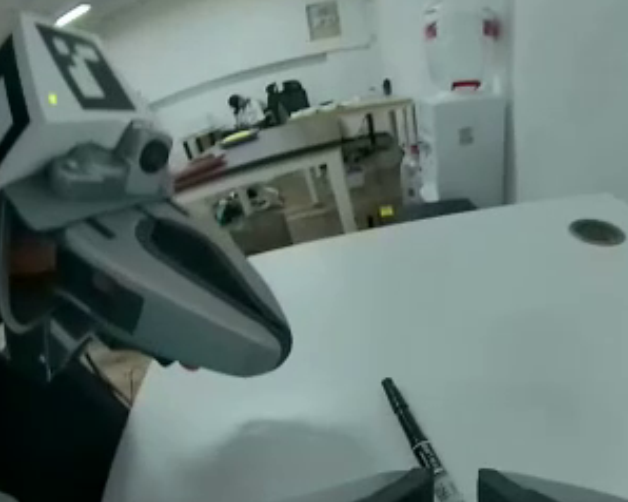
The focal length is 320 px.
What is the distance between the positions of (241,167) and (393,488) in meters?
1.29

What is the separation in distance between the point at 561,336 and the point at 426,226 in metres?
0.24

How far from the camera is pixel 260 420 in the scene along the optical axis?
22.1 cm

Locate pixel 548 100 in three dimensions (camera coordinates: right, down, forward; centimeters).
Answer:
(62.7, -47.9, 73.0)

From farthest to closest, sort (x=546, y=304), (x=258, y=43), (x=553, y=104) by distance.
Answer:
(x=258, y=43), (x=553, y=104), (x=546, y=304)

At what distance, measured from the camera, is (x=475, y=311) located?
239 mm

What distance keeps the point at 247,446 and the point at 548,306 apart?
0.26 metres

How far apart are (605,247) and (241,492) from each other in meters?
0.41

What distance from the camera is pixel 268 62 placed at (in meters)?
4.78

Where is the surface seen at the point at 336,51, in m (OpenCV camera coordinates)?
(0.144, -2.958, 4.632)

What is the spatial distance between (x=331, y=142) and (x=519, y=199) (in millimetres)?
727

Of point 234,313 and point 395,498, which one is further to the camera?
point 234,313

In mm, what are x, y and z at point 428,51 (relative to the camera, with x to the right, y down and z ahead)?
(360, -752, 1067)

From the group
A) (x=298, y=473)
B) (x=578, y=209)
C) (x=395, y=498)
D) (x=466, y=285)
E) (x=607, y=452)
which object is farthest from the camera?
(x=578, y=209)

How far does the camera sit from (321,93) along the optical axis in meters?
4.92

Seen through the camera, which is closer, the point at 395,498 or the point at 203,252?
the point at 395,498

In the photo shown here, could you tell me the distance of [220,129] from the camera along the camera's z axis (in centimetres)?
496.7

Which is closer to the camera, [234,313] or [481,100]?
[234,313]

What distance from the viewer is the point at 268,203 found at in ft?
10.27

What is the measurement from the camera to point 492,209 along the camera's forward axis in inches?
15.30

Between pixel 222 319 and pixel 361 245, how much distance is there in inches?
11.00

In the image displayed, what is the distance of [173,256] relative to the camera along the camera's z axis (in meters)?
0.18

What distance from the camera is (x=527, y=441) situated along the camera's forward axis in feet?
0.43
